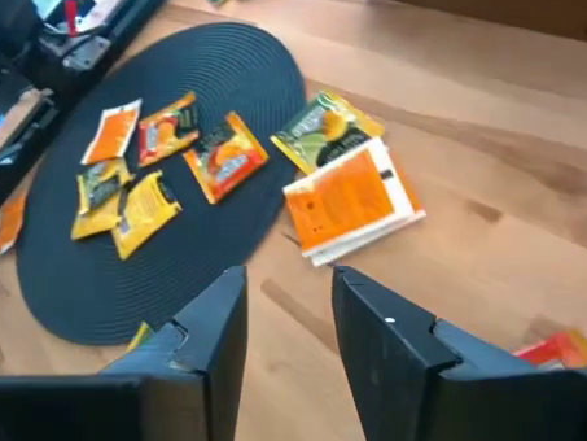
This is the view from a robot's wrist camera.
Operator: Compared to the point at (320,38), how much farther from the lens is the point at (62,171) (cm)?
Robot: With the point at (320,38) set to zero depth, the point at (62,171) sits at 9.3 cm.
Operator: Compared to the orange packet @ (552,352), how much farther from the lens is the point at (255,71) (cm)?
Robot: With the orange packet @ (552,352) set to zero depth, the point at (255,71) sits at 19.3 cm.
Operator: Compared to the point at (520,253), how much farther from the lens is the point at (293,73) (cm)?
Robot: With the point at (520,253) set to zero depth, the point at (293,73) sits at 14.1 cm.
Operator: Compared to the point at (259,295), how much farther from the lens is the point at (175,195) (cm)?
Robot: With the point at (259,295) set to zero depth, the point at (175,195) sits at 8.1 cm.
